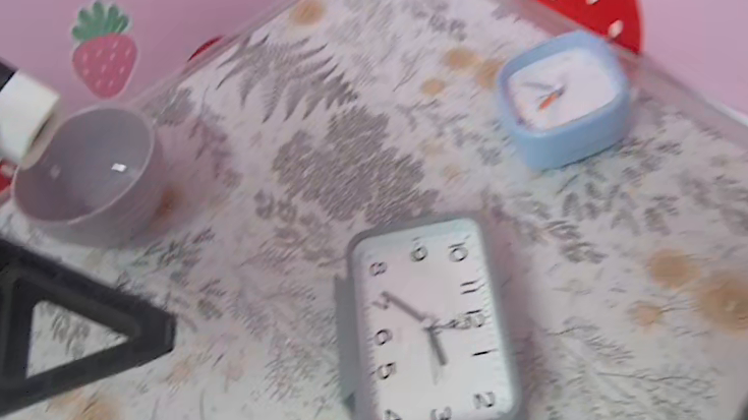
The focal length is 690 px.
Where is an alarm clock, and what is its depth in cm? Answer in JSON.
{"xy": [564, 82], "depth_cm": 52.6}
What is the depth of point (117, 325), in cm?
24.7
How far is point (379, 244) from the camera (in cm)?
47.9
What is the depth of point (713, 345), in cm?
42.9
